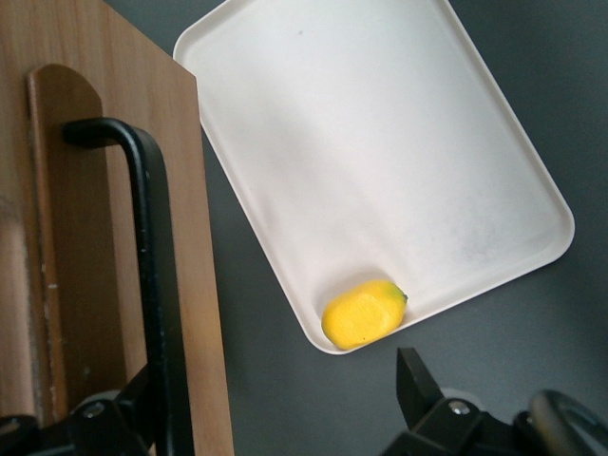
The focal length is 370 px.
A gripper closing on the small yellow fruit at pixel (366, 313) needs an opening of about 5.0 cm.
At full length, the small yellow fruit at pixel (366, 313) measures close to 8.2 cm.
